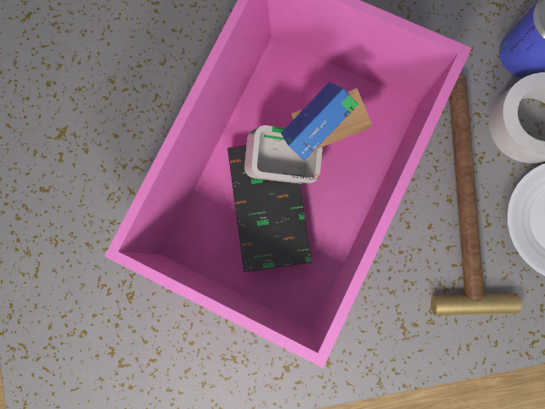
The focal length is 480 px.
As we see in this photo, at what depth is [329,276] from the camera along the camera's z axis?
66.9 centimetres

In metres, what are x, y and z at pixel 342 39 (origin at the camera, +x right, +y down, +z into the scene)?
(0.091, -0.213, 0.621)

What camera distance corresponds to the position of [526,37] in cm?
61.8

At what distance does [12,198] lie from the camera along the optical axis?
707mm

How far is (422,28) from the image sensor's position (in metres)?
0.53

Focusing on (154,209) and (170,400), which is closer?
(154,209)

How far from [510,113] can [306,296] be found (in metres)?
0.37

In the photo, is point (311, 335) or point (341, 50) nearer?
point (311, 335)

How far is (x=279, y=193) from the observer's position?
0.65m

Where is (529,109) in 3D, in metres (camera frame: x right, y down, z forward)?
(0.367, -0.136, 0.688)

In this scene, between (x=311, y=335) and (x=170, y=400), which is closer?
(x=311, y=335)

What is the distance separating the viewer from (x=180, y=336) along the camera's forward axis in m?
0.67

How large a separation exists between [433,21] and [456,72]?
227 millimetres

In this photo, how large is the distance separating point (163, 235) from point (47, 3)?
1.361ft

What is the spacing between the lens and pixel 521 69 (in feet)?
2.20

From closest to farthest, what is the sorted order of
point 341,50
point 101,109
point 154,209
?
point 154,209 → point 341,50 → point 101,109

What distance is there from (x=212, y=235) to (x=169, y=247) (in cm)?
6.3

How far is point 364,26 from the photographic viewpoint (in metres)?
0.57

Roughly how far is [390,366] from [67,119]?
1.920ft

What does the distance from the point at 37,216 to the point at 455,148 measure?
605 mm

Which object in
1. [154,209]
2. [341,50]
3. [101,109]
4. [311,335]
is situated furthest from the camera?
[101,109]

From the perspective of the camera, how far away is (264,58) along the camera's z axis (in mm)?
712

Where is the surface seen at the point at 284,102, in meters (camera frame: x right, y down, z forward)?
(0.018, -0.149, 0.703)
